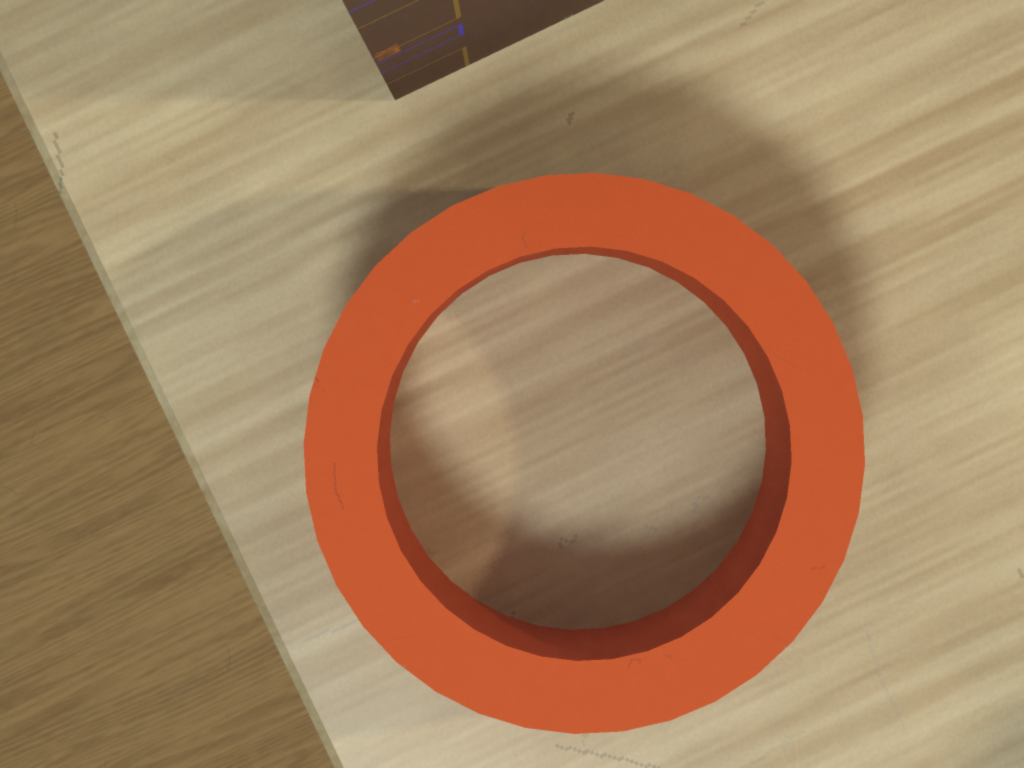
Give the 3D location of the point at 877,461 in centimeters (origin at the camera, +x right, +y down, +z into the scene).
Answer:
(7.4, 1.6, 51.3)

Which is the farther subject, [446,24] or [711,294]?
[711,294]

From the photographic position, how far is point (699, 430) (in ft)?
1.683

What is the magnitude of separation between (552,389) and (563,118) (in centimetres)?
5.5

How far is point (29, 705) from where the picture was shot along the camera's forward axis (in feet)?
4.239

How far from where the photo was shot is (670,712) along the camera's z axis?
46.6 centimetres

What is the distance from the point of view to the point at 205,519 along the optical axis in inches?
50.77

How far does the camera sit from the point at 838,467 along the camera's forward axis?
1.526 feet

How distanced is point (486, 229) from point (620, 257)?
48mm

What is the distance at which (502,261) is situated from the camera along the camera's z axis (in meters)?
0.464

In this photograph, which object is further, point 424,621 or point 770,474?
point 770,474

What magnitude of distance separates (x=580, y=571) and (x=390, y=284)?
8.3 centimetres

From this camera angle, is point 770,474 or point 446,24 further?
point 770,474

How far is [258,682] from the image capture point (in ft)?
4.237

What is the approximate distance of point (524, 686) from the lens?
1.529 ft

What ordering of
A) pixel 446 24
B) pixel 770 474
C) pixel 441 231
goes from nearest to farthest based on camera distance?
pixel 446 24
pixel 441 231
pixel 770 474

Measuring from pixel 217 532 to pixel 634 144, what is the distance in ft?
2.647

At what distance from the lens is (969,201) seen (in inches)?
20.15

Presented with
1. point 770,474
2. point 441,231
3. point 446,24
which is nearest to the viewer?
point 446,24

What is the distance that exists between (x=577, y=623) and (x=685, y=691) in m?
0.052

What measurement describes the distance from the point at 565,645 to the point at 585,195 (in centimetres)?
8.8

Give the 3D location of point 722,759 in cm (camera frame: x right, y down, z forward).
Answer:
(4.3, 7.6, 51.5)

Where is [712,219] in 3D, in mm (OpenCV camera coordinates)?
(37, -30, 464)
